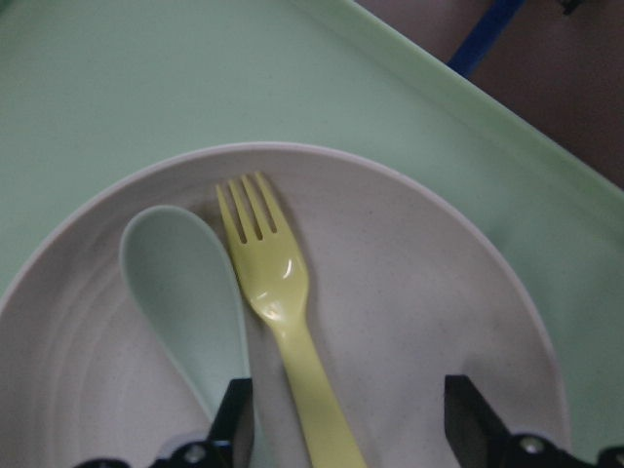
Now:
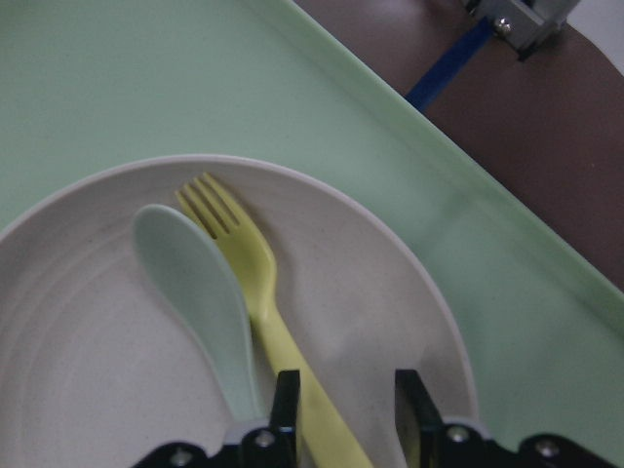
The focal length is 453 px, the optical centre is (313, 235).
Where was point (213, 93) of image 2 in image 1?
[241, 82]
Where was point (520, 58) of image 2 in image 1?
[566, 11]
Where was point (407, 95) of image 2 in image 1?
[448, 62]
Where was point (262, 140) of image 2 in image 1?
[298, 127]
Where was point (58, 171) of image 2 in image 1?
[89, 179]
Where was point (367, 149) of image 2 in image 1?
[411, 125]
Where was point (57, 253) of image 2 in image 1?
[97, 265]
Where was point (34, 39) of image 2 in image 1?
[53, 46]
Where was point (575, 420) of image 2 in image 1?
out of view
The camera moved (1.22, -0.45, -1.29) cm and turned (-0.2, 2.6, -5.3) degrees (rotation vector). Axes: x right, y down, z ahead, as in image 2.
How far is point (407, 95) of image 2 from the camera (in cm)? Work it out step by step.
Match in image 1: (448, 62)
Lens distortion: small
With the camera's turn undone = (448, 62) rotated by (0.2, -2.6, 5.3) degrees = (441, 75)
Disparity in x = 441 − 407 = 34 px
Pixels from centre = 441 − 313 = 128 px
Depth = (focal length × move right − pixels from centre × move ahead) / disparity = (453 × 1.22 − 128 × (-1.29)) / 34 = (552.66 − (-165.12)) / 34 = 717.78 / 34 = 21.1 cm
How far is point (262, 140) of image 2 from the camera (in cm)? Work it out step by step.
Match in image 1: (298, 127)
Lens distortion: small
With the camera's turn undone = (298, 127) rotated by (0.2, -2.6, 5.3) degrees = (288, 123)
Disparity in x = 288 − 262 = 26 px
Pixels from centre = 288 − 313 = -25 px
Depth = (focal length × move right − pixels from centre × move ahead) / disparity = (453 × 1.22 − (-25) × (-1.29)) / 26 = (552.66 − 32.25) / 26 = 520.41 / 26 = 20.0 cm
